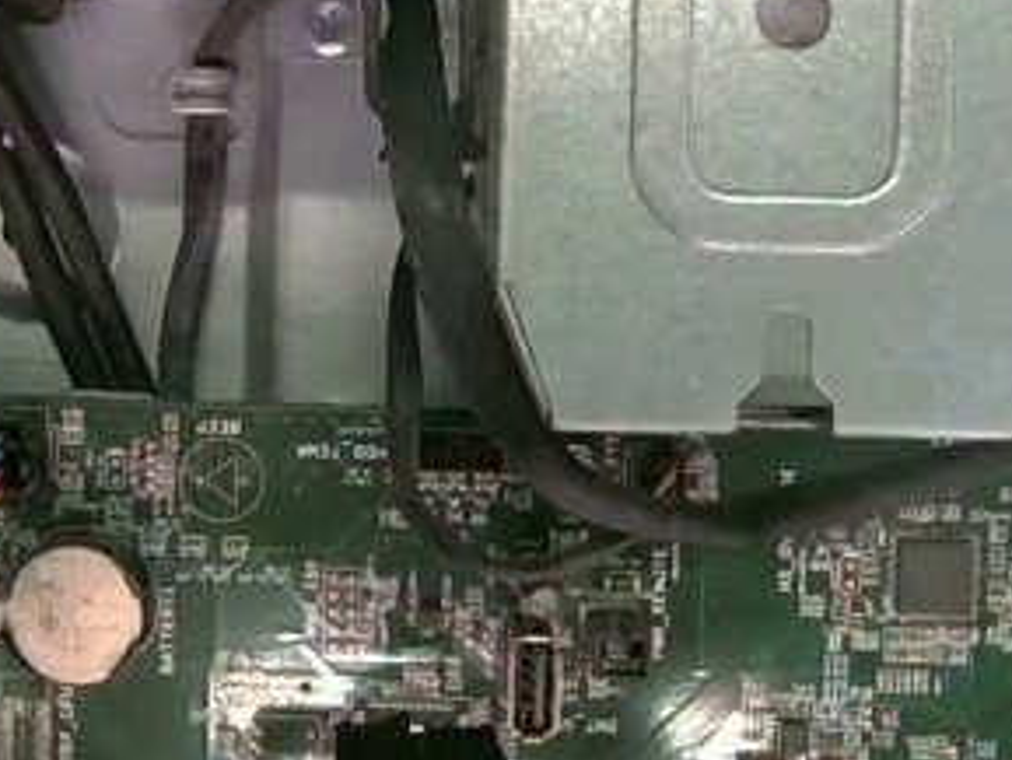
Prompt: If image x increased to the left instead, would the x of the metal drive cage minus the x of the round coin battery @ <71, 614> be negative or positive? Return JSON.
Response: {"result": "negative"}

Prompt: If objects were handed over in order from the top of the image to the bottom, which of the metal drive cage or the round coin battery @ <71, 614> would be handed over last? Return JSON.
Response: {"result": "the round coin battery"}

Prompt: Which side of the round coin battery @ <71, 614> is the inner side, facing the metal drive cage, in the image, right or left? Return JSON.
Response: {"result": "right"}

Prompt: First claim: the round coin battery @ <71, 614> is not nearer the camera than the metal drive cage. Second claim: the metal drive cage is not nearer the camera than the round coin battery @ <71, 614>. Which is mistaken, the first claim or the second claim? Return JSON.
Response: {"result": "the second claim"}

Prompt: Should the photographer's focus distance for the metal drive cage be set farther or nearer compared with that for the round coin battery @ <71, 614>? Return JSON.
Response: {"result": "nearer"}

